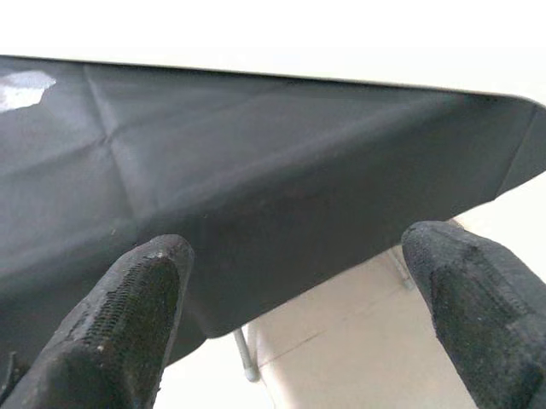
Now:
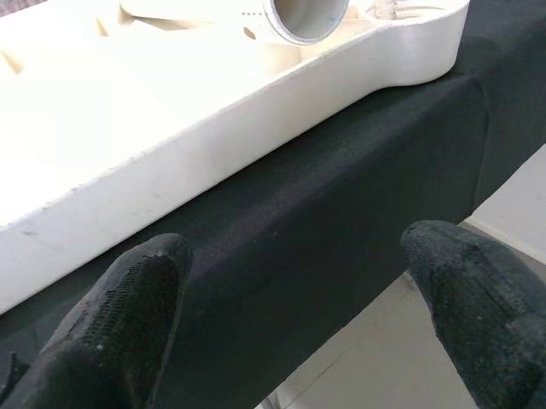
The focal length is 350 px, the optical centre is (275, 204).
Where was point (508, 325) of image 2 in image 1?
on the gripper
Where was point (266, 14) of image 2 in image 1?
out of view
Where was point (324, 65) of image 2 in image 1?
out of view
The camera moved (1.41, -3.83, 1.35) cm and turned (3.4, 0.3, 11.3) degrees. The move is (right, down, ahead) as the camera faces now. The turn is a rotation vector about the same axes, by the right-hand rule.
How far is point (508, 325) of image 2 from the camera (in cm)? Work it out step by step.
Same point in image 1: it moves with the camera, so can't triangulate
Estimated depth ≈ 6.1 cm
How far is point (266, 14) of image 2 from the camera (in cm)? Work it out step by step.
Same point in image 1: out of view, so can't triangulate
Estimated depth ≈ 15.1 cm
